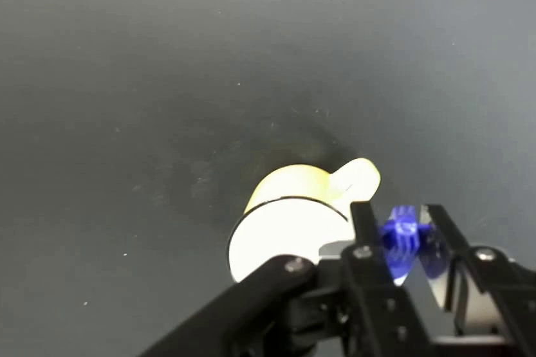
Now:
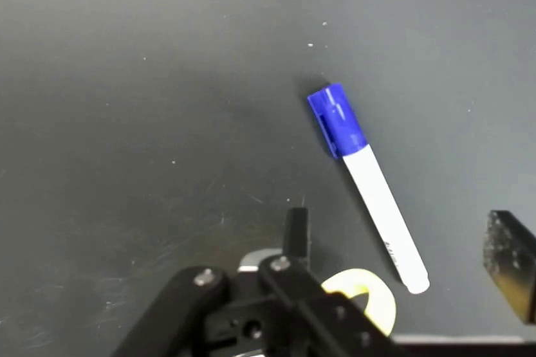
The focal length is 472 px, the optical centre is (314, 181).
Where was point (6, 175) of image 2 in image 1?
[136, 92]
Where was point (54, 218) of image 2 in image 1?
[165, 121]
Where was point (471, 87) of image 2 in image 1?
[455, 26]
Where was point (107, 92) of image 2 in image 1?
[195, 36]
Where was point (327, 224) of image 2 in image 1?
[346, 130]
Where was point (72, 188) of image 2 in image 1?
[176, 101]
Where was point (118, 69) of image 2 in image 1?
[202, 20]
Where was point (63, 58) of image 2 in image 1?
[168, 14]
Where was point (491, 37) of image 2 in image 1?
out of view
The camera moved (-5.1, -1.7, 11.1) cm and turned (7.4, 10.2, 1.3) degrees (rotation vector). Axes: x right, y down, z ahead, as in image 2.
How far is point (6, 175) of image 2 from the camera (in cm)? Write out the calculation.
In image 1: (136, 92)
Lens distortion: small
Corrected for the turn = (136, 92) rotated by (-7.4, -10.2, -1.3) degrees = (34, 154)
Parallax in x = 34 - 6 = 28 px
Pixels from centre = 34 - 314 = -280 px
Depth = (focal length * move right - pixels from centre * move ahead) / parallax = (472 * (-5.1) - (-280) * 11.1) / 28 = (-2407.2 - (-3108)) / 28 = 700.8 / 28 = 25.0 cm
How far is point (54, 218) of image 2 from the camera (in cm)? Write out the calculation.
In image 1: (165, 121)
Lens distortion: small
Corrected for the turn = (165, 121) rotated by (-7.4, -10.2, -1.3) degrees = (67, 185)
Parallax in y = 185 - 218 = -33 px
Pixels from centre = 185 - 181 = 4 px
Depth = (focal length * move down - pixels from centre * move ahead) / parallax = (472 * (-1.7) - 4 * 11.1) / (-33) = (-802.4 - 44.4) / (-33) = -846.8 / (-33) = 25.7 cm
